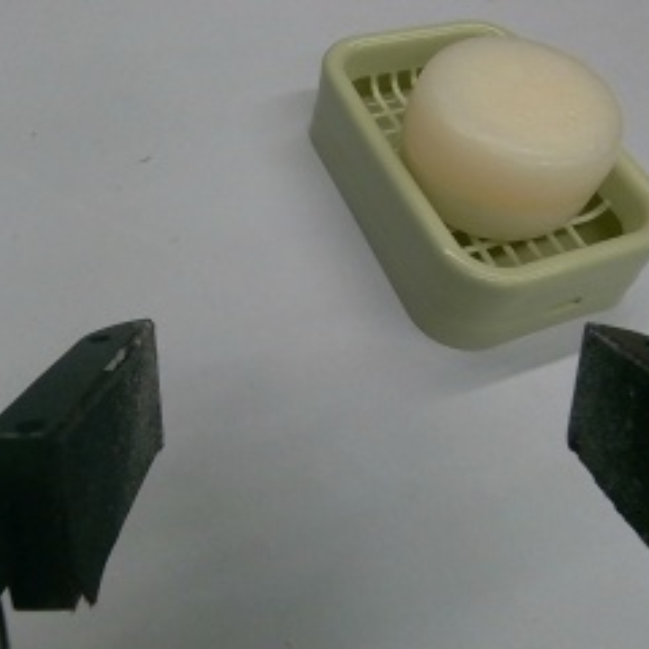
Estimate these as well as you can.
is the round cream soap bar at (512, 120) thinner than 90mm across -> yes
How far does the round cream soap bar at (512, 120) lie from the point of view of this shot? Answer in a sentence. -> From the lens, the round cream soap bar at (512, 120) is about 171mm away.
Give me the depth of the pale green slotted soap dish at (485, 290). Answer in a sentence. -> Along the camera's viewing axis, the pale green slotted soap dish at (485, 290) is 167mm out.
